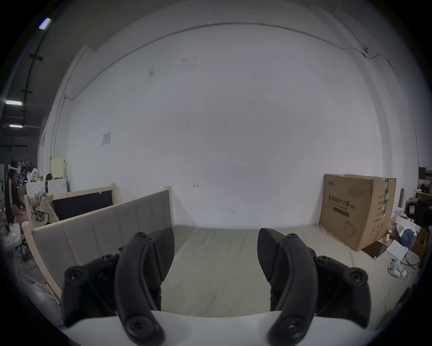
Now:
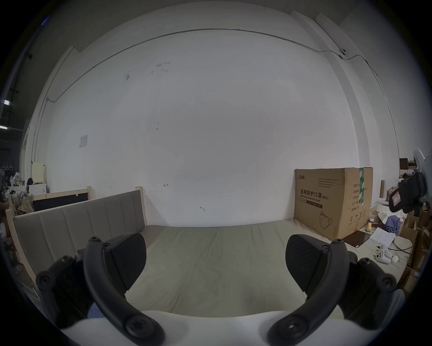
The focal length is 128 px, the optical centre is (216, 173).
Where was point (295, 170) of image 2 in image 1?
[325, 175]
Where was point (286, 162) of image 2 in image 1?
[317, 167]
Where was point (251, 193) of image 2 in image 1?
[281, 197]
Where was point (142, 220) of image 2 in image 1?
[170, 220]
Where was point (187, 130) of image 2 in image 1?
[219, 130]
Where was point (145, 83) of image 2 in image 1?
[171, 80]
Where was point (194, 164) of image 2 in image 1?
[227, 165]
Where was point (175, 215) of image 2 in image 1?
[204, 215]
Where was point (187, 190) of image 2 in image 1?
[218, 191]
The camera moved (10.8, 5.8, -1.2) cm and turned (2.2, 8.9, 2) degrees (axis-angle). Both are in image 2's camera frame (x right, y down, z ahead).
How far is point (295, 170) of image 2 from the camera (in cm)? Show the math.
Same point in image 1: (325, 175)
Lens distortion: too large to triangulate
Depth by eye ≈ 111.9 cm
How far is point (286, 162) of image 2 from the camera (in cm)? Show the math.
Same point in image 1: (317, 167)
Lens distortion: too large to triangulate
Depth by eye ≈ 112.2 cm
